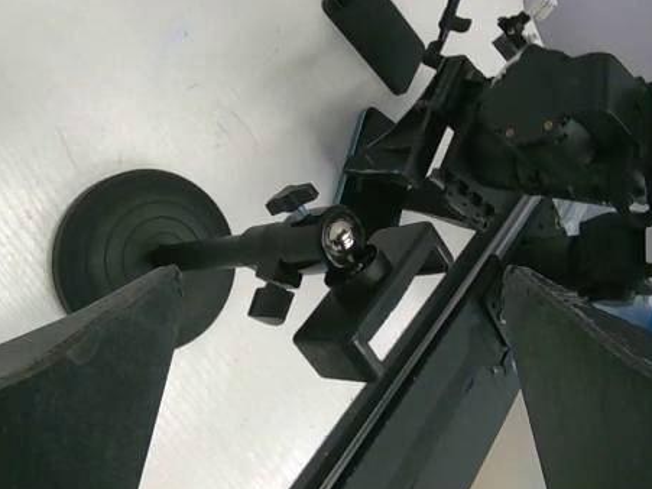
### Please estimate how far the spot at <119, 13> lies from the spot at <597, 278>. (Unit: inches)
18.3 in

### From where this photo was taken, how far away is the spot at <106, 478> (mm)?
108 mm

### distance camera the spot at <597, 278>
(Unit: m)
0.532 m

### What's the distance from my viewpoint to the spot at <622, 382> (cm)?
8.3 cm

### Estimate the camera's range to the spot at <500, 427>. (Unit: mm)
579 mm

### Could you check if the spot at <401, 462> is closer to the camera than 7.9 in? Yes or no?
No

